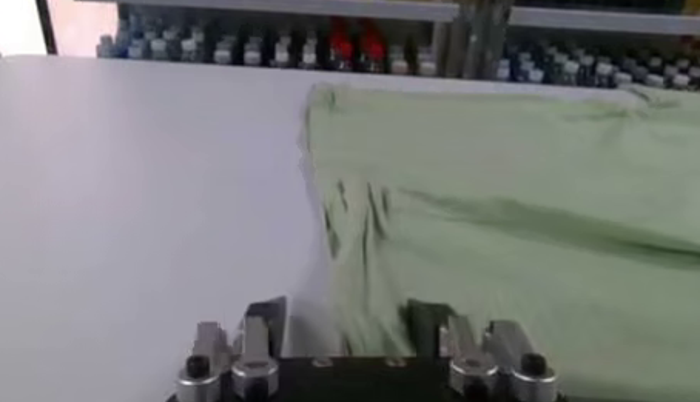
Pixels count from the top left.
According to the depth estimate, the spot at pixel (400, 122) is 428 mm from the camera.
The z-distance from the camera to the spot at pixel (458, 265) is 278 mm.
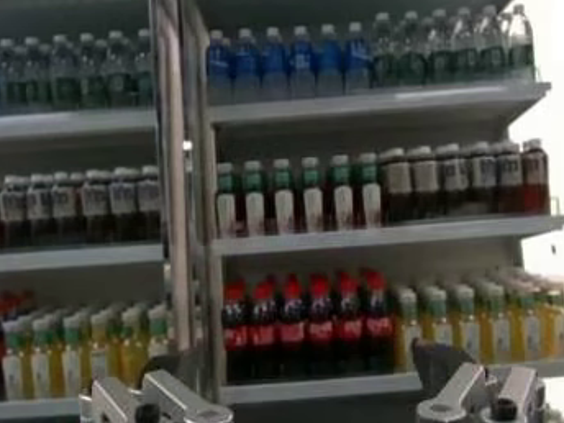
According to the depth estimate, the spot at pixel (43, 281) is 1653 mm from the camera.
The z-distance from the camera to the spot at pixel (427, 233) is 1326 mm.
